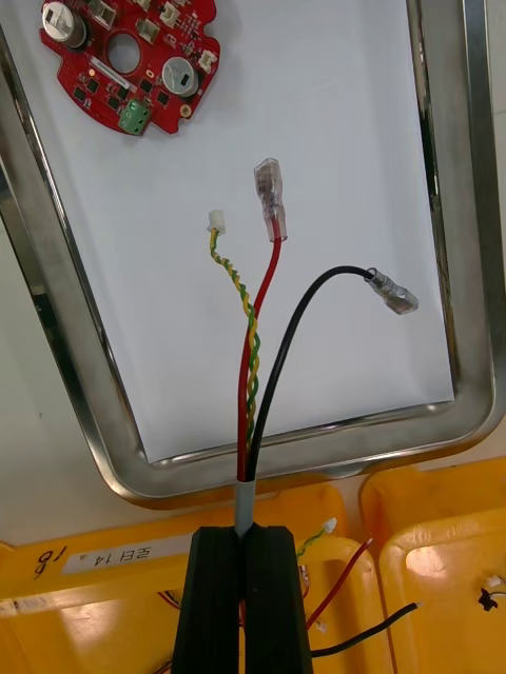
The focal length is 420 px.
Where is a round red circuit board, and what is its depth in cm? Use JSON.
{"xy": [90, 78], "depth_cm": 22.3}
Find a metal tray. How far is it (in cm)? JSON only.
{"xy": [450, 53], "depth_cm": 20.2}
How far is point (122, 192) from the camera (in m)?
0.24
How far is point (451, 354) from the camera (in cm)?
26.5
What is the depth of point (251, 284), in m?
0.26
